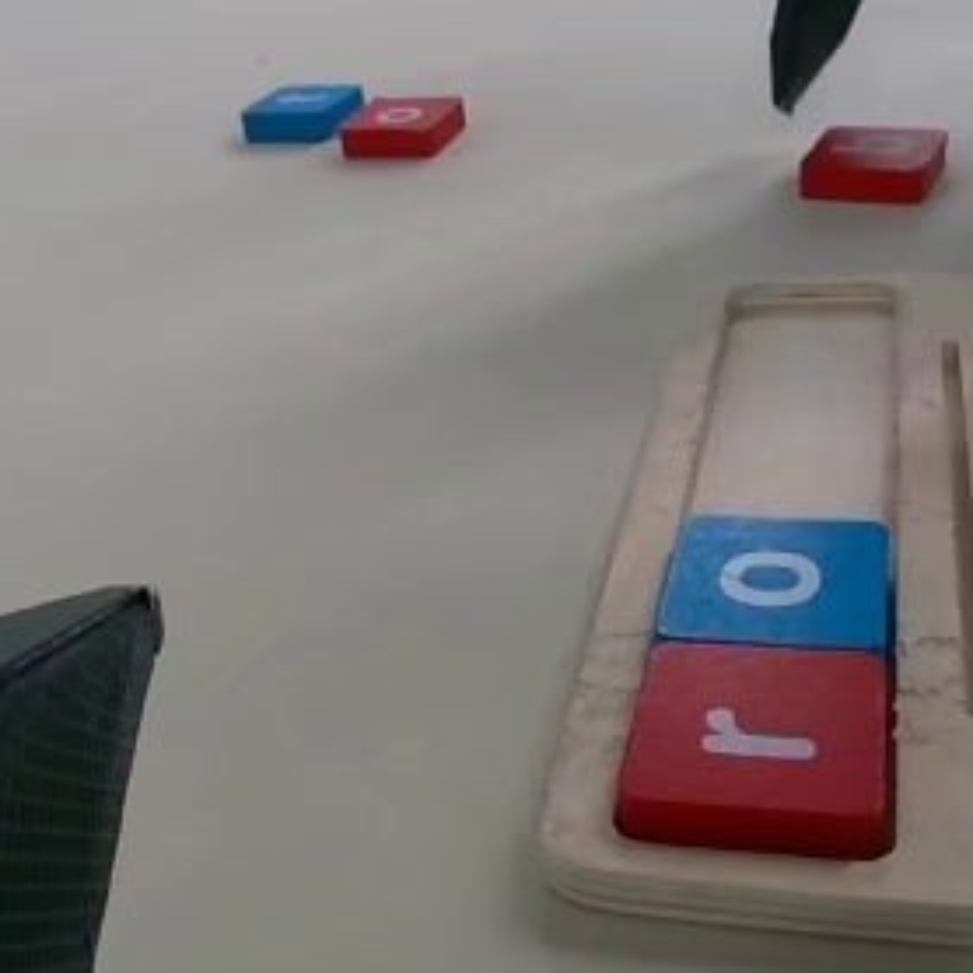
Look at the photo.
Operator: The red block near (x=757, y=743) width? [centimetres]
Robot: 3.2
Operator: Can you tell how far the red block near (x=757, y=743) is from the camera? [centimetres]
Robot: 16.9
